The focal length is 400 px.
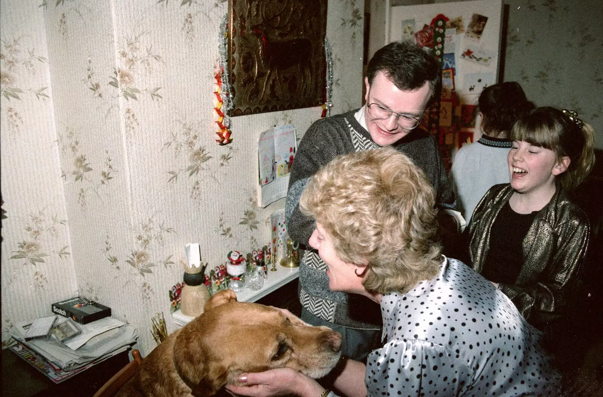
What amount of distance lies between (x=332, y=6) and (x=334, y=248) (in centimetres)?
204

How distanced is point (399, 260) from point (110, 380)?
106 centimetres

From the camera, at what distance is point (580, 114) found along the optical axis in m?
4.34

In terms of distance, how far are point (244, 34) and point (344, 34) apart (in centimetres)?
101

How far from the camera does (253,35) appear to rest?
209cm

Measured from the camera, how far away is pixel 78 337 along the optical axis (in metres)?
1.77

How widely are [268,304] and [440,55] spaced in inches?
107

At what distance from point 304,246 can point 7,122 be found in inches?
54.8

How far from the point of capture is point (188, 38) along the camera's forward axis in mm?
1827

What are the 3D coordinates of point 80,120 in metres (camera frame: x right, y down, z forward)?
(-0.98, -0.35, 1.79)

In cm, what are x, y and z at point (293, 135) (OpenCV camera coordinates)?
(-5, -40, 255)

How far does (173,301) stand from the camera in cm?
196

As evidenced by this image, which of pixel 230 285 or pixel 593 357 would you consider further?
pixel 593 357

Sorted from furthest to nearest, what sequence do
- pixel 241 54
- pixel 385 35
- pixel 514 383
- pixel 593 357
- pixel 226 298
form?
pixel 385 35 > pixel 593 357 > pixel 241 54 > pixel 226 298 > pixel 514 383

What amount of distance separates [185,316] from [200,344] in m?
0.76

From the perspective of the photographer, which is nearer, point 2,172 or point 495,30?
point 2,172

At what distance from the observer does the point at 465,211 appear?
105 inches

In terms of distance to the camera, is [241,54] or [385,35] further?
[385,35]

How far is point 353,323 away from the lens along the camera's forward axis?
1.67 m

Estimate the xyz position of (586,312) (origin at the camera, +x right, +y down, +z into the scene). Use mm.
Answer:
(2498, 994, 3537)

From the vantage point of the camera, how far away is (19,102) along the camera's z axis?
174cm

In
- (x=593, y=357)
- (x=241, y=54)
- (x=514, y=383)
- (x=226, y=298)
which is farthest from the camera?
(x=593, y=357)

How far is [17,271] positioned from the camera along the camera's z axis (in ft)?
5.98
